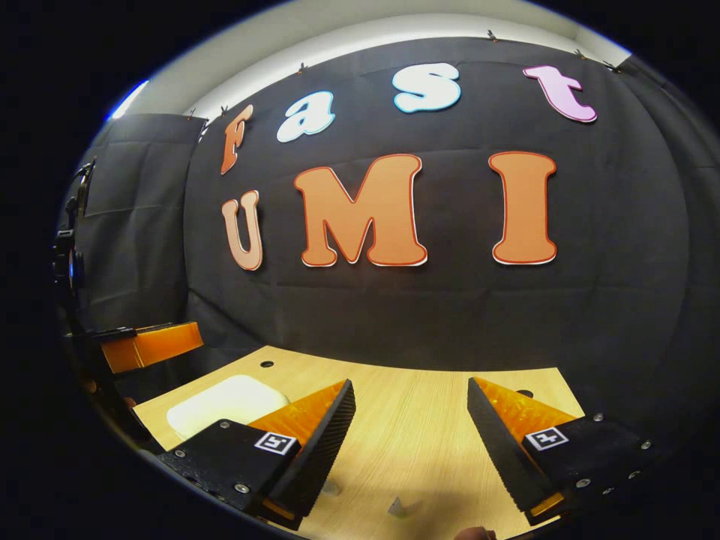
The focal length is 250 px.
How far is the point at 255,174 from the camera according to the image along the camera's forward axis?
0.717m

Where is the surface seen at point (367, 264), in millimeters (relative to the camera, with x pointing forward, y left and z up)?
(634, -18, 17)

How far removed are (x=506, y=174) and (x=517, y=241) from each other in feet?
0.594

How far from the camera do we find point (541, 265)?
0.449 metres

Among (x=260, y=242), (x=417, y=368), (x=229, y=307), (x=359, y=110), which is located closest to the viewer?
(x=359, y=110)

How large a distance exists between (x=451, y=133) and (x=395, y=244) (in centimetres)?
34.5

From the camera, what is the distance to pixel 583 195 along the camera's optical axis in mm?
353

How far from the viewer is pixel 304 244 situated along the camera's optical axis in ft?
2.308

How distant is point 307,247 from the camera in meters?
0.701

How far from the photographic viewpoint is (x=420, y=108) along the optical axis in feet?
1.523

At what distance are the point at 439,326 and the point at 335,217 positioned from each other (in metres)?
0.431

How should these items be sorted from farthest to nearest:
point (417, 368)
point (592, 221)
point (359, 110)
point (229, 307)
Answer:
point (229, 307), point (417, 368), point (359, 110), point (592, 221)

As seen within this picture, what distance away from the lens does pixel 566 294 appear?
0.431 metres

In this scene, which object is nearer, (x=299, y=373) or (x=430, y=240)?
(x=430, y=240)

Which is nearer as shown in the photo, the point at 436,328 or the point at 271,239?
the point at 436,328

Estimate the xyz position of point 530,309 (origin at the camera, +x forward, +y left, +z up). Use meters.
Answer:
(0.484, -0.419, -0.111)

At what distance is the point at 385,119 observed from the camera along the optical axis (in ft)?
1.664

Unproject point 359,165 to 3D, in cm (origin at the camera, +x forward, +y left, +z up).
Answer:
(56.7, 1.1, 30.3)

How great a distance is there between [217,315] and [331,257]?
2.364 ft

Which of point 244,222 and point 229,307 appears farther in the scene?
point 229,307

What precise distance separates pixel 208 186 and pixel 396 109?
2.564 ft

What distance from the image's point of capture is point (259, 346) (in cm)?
96.9

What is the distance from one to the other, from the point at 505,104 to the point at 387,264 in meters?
0.573
